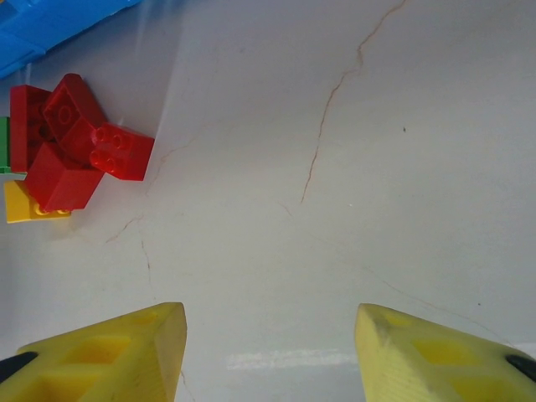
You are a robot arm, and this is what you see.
Operator: Tell me how wide the red studded plastic brick located at (121, 154) is. Roughly is fine.
Robot: Probably around 3 cm.
Operator: From where this photo was taken, how far away is the square yellow brick located at (21, 207)? Roughly is fine.
Robot: 24 cm, roughly.
Operator: What's the camera's distance to the red studded plastic brick located at (121, 154)? Roughly is fine.
Robot: It's 21 cm away.
